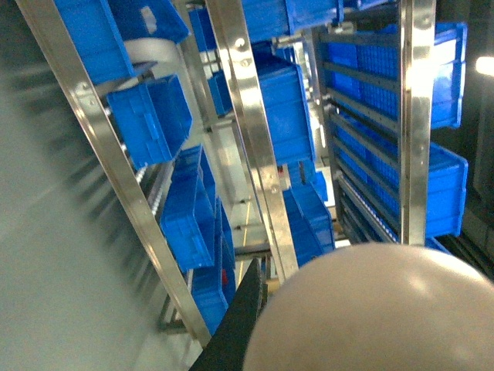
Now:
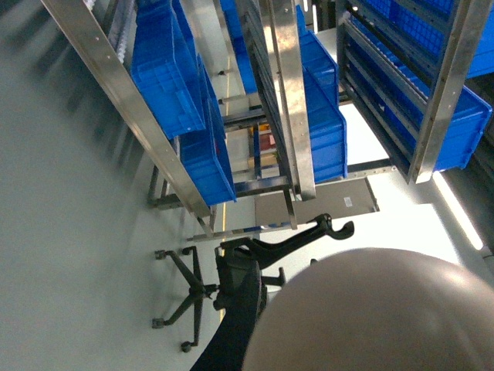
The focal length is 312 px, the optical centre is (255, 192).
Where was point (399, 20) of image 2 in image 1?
[376, 184]
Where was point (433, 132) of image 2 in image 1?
hidden
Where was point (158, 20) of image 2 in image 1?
[187, 180]
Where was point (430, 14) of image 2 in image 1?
[392, 188]
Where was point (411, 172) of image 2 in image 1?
hidden
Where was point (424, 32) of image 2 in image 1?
[394, 197]
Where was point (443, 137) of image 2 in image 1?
hidden
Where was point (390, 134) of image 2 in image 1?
hidden
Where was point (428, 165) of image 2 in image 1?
hidden
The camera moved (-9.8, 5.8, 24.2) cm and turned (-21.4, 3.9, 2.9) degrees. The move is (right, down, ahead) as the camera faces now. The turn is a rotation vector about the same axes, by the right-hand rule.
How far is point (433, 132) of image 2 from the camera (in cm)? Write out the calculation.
In image 1: hidden, so can't triangulate
Estimated depth: about 125.2 cm
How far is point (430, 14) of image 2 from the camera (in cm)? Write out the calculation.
In image 1: (392, 188)
Lens distortion: small
Corrected for the turn = (392, 188) rotated by (21.4, -3.9, -2.9) degrees = (374, 60)
Disparity in x = 374 - 430 = -56 px
Pixels from centre = 374 - 255 = 119 px
Depth = (focal length * move right - pixels from centre * move ahead) / disparity = (312 * (-9.8) - 119 * 24.2) / (-56) = (-3057.6 - 2879.8) / (-56) = -5937.4 / (-56) = 106.0 cm
